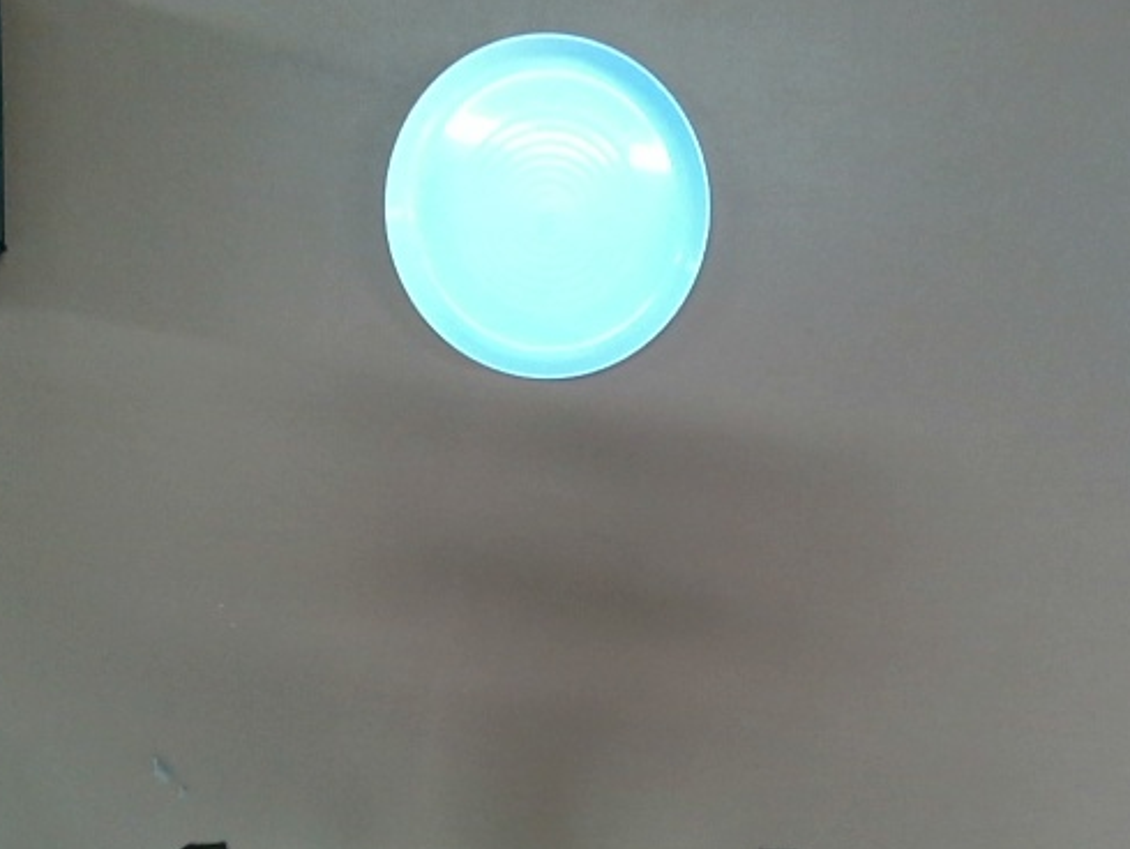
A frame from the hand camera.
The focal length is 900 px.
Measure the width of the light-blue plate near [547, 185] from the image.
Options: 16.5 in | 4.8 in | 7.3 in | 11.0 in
7.3 in
